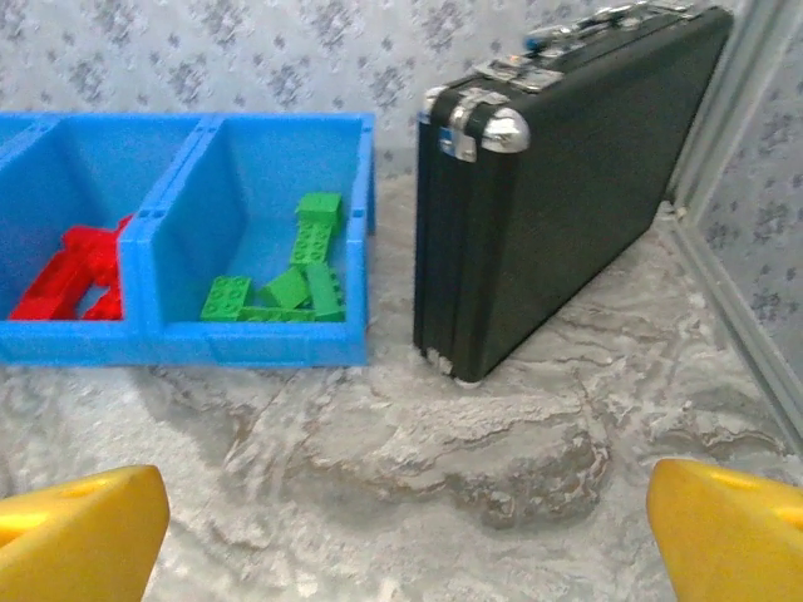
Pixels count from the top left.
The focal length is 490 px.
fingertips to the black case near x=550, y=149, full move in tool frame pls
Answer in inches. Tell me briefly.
Go 2.9 inches right, 1.4 inches up and 7.3 inches forward.

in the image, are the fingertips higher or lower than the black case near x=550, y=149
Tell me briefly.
The fingertips are lower in the image.

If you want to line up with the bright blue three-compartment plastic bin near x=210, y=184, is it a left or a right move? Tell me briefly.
Left.

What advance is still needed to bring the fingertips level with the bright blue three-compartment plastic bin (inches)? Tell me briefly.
The bright blue three-compartment plastic bin is 13.9 inches ahead.

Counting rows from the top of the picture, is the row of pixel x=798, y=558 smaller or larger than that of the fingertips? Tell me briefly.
The row number is larger for pixel x=798, y=558.

